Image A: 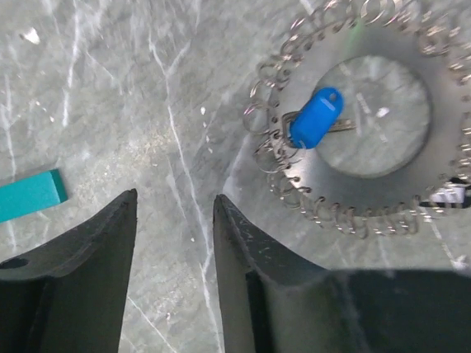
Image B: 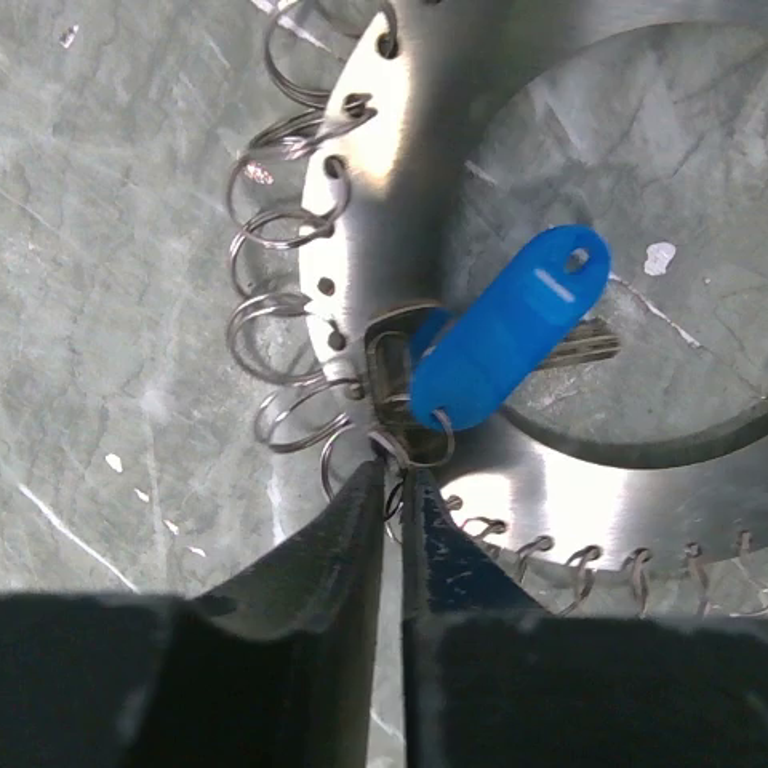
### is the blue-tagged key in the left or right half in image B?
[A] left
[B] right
[B] right

